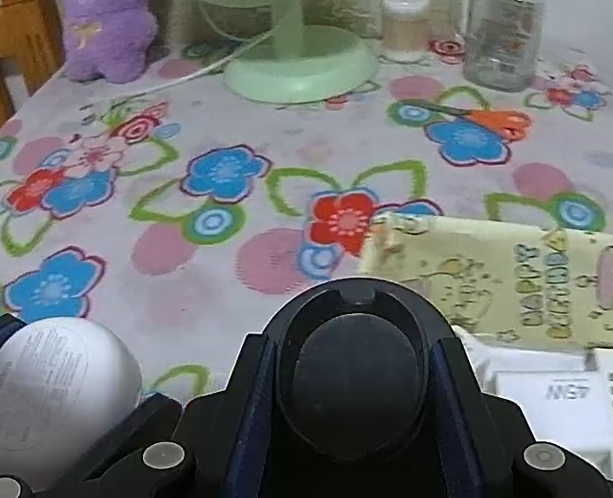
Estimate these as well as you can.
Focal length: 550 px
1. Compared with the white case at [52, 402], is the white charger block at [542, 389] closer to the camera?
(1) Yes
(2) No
2
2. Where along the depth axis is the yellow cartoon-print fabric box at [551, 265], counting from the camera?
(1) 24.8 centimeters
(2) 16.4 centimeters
1
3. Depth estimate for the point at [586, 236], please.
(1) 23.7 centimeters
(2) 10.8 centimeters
1
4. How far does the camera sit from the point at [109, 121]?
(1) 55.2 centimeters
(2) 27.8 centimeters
1
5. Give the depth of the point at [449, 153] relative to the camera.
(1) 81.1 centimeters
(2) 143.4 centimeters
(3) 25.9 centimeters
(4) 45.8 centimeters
4
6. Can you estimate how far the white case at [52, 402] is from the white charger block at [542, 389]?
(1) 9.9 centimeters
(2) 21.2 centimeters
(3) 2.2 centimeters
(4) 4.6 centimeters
2
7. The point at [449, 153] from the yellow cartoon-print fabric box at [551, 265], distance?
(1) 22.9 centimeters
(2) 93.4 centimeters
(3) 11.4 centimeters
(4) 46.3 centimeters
1
